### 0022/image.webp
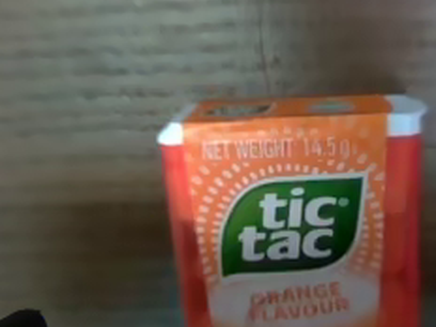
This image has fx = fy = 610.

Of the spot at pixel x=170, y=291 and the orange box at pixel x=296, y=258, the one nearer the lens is the orange box at pixel x=296, y=258.
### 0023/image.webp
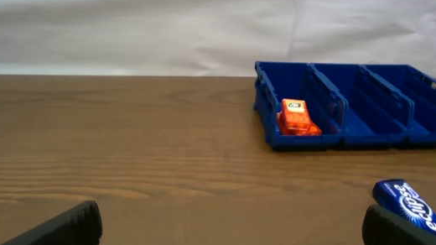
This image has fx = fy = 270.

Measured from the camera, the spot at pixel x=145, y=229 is 28.2 cm away.
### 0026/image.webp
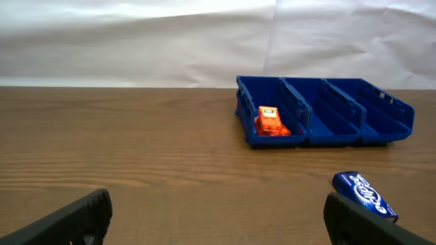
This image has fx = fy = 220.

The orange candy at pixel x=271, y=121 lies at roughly 39.2 cm from the camera.
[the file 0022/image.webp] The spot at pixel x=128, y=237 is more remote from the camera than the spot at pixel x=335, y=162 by 2.6 cm.
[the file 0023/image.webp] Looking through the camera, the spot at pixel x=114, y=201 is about 31.1 cm away.
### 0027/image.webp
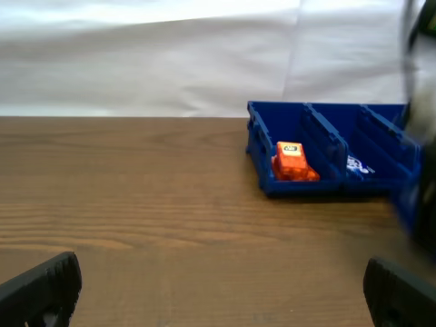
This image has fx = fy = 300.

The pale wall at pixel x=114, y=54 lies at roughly 52.9 cm from the camera.
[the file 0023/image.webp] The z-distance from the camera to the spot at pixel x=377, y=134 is 38.1 cm.
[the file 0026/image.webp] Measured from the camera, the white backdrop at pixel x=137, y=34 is 52.1 cm away.
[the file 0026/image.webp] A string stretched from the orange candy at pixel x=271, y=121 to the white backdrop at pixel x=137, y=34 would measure 37.5 cm.
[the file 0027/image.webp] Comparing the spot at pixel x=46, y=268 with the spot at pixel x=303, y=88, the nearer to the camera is the spot at pixel x=46, y=268.
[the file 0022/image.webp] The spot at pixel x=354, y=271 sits 9.0 cm from the camera.
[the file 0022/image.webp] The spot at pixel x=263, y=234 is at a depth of 9.0 cm.
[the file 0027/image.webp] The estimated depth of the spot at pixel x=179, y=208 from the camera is 37.4 cm.
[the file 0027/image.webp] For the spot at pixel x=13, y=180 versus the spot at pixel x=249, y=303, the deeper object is the spot at pixel x=13, y=180.
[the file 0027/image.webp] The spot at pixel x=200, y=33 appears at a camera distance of 52.1 cm.
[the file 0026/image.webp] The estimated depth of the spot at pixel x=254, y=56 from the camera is 57.0 cm.
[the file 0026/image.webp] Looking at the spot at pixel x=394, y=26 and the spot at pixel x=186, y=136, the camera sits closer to the spot at pixel x=186, y=136.
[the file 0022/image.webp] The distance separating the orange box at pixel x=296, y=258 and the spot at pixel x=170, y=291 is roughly 3.2 cm.
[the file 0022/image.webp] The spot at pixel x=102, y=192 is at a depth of 11.0 cm.
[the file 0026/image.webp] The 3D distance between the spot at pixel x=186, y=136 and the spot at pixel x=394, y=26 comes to 60.7 cm.
